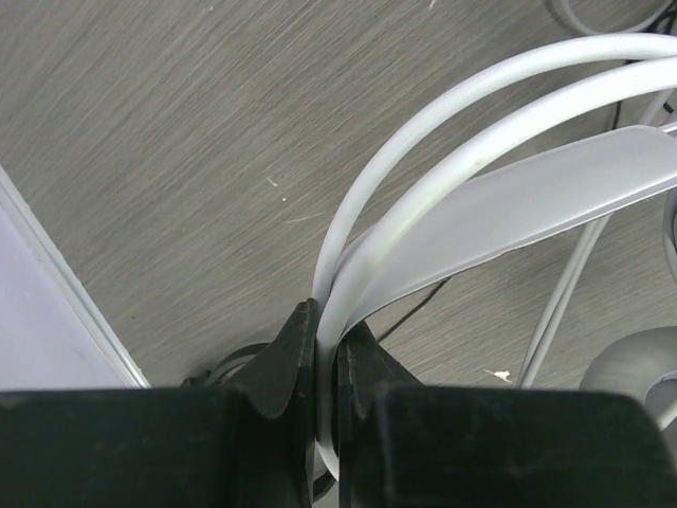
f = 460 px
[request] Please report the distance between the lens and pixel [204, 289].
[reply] 16.9 in.
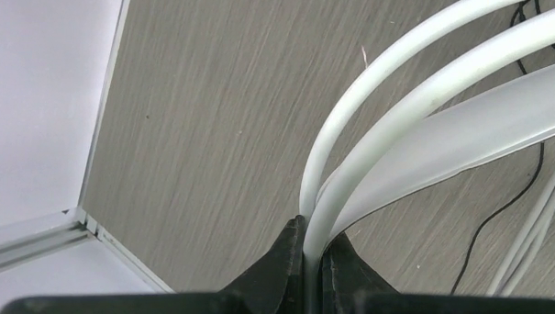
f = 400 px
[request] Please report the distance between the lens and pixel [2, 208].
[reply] 24.1 in.
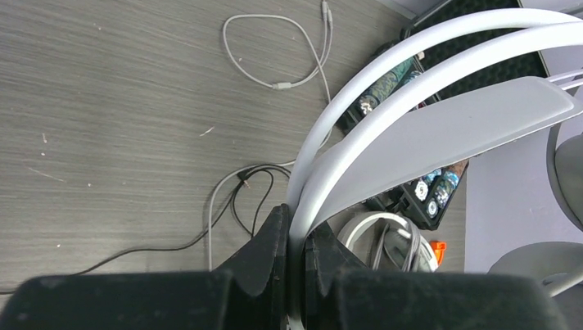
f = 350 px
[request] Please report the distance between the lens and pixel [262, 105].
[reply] 21.7 in.
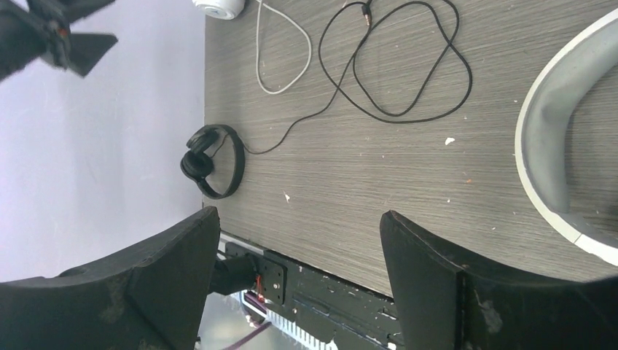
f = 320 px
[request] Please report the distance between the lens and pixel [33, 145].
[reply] 24.0 in.
